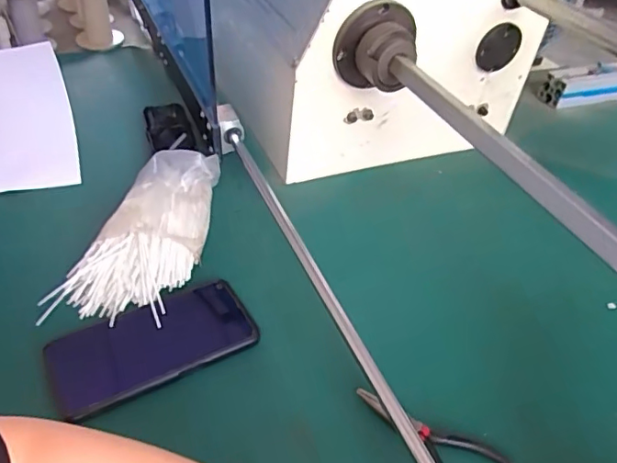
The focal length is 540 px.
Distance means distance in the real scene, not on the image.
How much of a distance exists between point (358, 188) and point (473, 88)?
17.9 centimetres

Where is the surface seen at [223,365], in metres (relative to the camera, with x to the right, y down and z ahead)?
(-0.072, 0.112, 0.453)

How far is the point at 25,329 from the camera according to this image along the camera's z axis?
1.936 ft

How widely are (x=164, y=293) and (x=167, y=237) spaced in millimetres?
55

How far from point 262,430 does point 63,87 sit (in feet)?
1.899

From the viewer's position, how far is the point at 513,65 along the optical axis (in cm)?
66.4

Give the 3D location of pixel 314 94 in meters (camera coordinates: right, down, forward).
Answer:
(0.006, -0.144, 0.573)

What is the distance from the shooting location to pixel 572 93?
833mm

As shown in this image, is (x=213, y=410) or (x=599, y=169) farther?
(x=599, y=169)

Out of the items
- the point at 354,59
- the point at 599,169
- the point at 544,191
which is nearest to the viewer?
the point at 544,191

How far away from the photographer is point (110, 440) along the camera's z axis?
0.834ft

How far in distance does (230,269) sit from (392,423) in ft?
0.689

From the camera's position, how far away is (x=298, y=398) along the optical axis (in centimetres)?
43.9

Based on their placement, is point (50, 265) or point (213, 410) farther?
point (50, 265)

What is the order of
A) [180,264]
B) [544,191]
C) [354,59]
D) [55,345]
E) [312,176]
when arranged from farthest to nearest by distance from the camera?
[312,176] > [354,59] > [180,264] > [55,345] > [544,191]

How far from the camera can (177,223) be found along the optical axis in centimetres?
51.1

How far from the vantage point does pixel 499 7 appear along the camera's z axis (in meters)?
0.601

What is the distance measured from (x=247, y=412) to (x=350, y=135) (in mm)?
330

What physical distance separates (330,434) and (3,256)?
407mm

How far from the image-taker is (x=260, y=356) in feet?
1.480

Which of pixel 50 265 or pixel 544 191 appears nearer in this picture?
pixel 544 191

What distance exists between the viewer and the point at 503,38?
24.46 inches

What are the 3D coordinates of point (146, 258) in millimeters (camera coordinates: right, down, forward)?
(-148, 25, 488)
